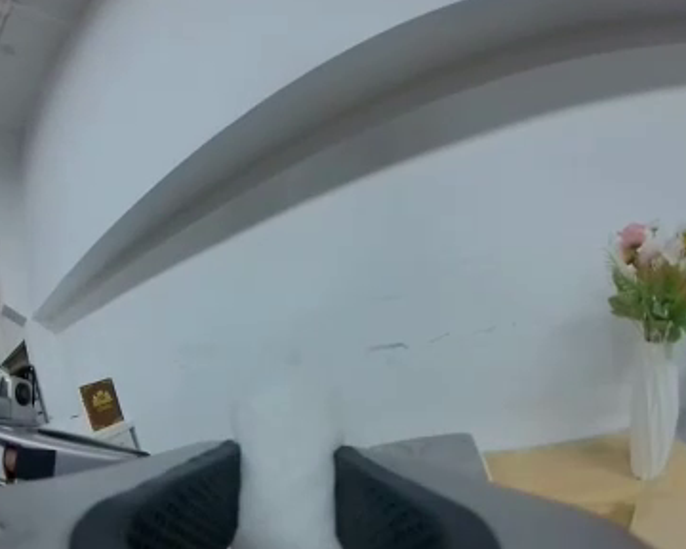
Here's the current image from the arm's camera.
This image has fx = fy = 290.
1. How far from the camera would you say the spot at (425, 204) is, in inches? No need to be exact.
23 in or so.
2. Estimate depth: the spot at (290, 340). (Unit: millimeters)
Somewhere near 693 mm.
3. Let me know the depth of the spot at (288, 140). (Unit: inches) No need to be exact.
About 27 in.
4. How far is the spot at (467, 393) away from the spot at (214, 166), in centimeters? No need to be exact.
approx 79 cm
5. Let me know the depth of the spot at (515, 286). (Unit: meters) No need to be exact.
About 0.52 m from the camera.
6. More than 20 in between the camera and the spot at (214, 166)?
Yes.
